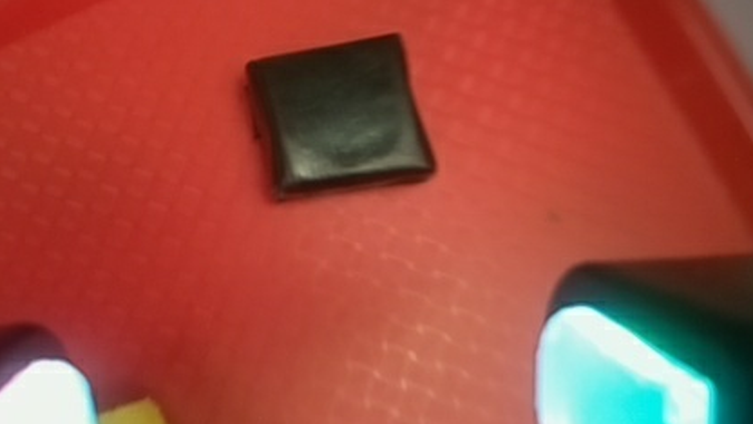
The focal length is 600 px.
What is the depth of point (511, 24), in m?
0.198
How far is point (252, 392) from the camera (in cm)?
16.9
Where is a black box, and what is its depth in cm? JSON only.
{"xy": [339, 113], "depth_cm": 16.6}
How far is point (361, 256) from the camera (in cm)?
17.9
